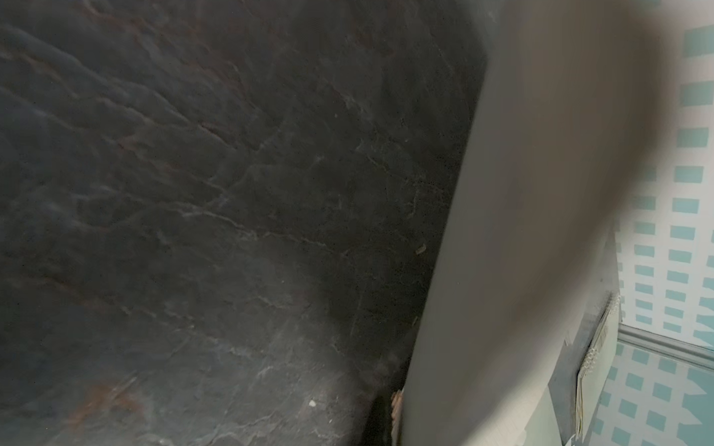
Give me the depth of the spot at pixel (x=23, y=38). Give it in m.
Around 0.085 m.

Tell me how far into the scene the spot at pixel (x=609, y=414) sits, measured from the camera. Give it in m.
Around 0.680 m.

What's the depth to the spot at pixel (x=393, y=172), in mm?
Around 165 mm.

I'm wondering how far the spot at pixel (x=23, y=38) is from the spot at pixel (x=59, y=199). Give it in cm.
Around 3.4 cm.

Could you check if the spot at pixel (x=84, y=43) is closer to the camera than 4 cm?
No.

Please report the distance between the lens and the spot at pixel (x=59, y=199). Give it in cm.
Around 9.1 cm.

